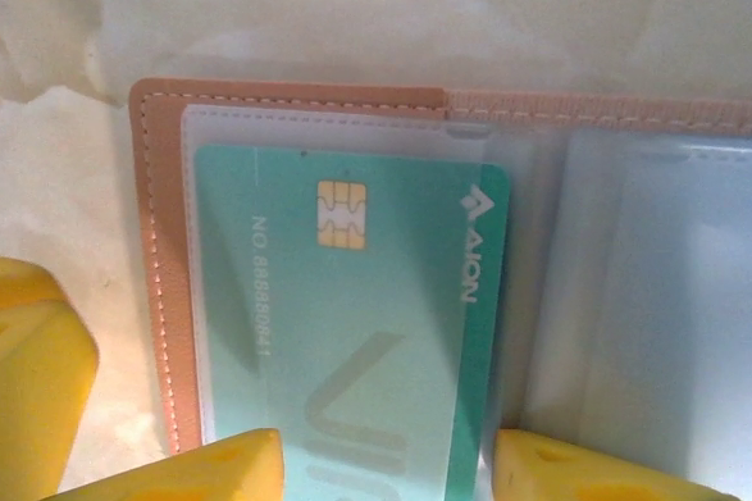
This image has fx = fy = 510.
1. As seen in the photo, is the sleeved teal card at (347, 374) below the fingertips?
no
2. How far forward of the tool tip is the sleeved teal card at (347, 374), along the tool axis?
6 millimeters
